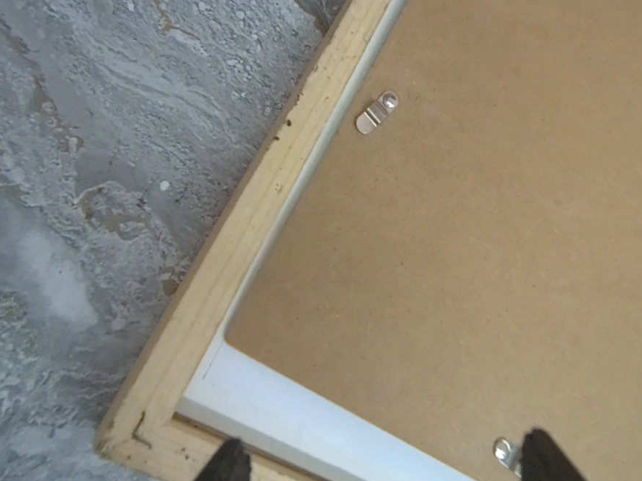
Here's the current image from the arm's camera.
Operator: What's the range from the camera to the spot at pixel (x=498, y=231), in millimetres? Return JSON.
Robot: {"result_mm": 202}
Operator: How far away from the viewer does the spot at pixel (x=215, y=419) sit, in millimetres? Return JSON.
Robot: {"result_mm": 173}
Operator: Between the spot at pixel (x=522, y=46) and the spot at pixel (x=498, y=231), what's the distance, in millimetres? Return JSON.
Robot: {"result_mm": 86}
